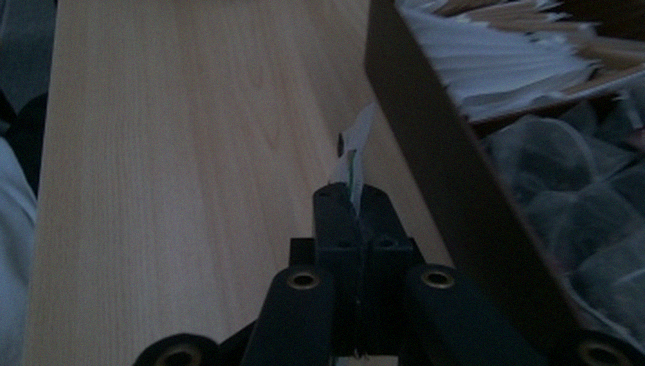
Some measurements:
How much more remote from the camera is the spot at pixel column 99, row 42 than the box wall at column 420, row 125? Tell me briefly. Around 0.084 m, I think.
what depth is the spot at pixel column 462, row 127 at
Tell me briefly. That's 0.143 m.
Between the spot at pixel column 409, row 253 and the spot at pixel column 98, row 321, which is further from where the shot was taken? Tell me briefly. My answer is the spot at pixel column 98, row 321.
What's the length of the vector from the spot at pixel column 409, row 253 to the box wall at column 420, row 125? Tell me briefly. Straight line: 0.110 m.
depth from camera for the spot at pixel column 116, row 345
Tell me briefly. The depth is 0.159 m.
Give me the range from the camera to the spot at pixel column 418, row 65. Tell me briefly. About 0.166 m.
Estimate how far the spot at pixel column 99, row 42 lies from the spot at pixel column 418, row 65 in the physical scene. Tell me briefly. They're about 0.218 m apart.
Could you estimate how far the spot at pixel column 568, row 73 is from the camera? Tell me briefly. 0.167 m from the camera.
